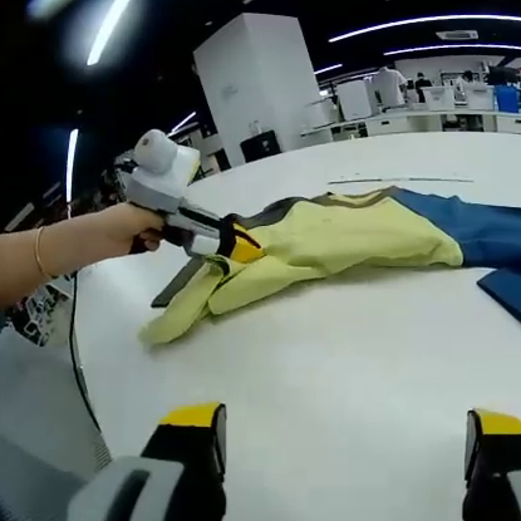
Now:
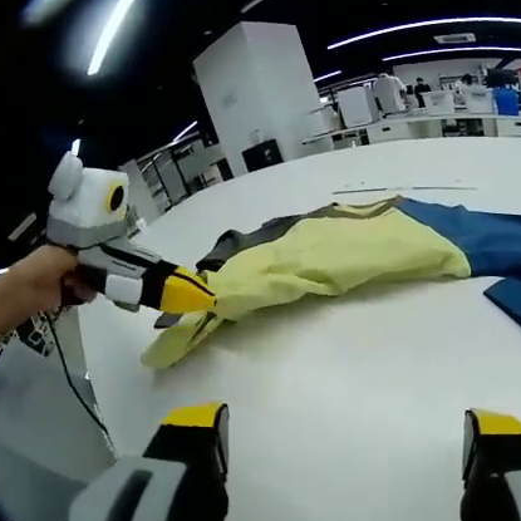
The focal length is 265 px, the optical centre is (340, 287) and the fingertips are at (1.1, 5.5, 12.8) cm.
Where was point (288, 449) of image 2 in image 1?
[283, 436]
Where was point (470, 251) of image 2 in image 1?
[464, 241]
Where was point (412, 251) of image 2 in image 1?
[405, 239]
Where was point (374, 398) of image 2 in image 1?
[367, 386]
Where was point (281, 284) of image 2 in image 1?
[277, 267]
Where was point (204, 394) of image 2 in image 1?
[200, 376]
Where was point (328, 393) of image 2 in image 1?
[322, 378]
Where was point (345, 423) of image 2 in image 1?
[340, 411]
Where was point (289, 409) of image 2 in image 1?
[284, 394]
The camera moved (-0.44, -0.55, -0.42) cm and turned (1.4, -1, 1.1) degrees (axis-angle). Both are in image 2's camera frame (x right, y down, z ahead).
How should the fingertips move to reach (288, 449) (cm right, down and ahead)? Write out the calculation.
In image 1: (283, 436)
Lens distortion: too large to triangulate
Depth by eye ≈ 14.5 cm
Right of the camera ≈ -3.3 cm
Down from the camera ≈ 10.4 cm
Offset = (right, down, depth) - fingertips = (-3.3, 10.4, 14.5) - (1.1, 5.5, 12.8) = (-4.4, 4.9, 1.7) cm
Would the fingertips close on that exact spot? no
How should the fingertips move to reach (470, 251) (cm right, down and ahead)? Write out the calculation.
In image 1: (464, 241)
Lens distortion: too large to triangulate
Depth by eye ≈ 24.1 cm
Right of the camera ≈ 13.0 cm
Down from the camera ≈ -3.6 cm
Offset = (right, down, depth) - fingertips = (13.0, -3.6, 24.1) - (1.1, 5.5, 12.8) = (11.9, -9.1, 11.3) cm
Would the fingertips close on that exact spot? no
